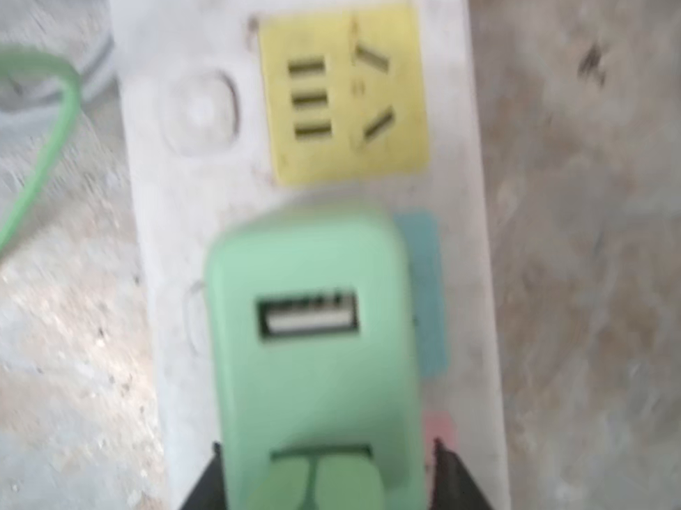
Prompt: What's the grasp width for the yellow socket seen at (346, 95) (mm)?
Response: In reality, the yellow socket seen at (346, 95) is 34 mm wide.

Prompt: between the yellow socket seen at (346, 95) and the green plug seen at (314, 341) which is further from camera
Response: Given the yellow socket seen at (346, 95) and the green plug seen at (314, 341), the farther one from the lens is the yellow socket.

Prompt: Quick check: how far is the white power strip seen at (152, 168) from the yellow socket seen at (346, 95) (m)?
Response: The direct distance between the white power strip seen at (152, 168) and the yellow socket seen at (346, 95) works out to 0.05 m.

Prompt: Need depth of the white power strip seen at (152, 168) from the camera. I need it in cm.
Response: Measured from the camera, the white power strip seen at (152, 168) is 10 cm away.

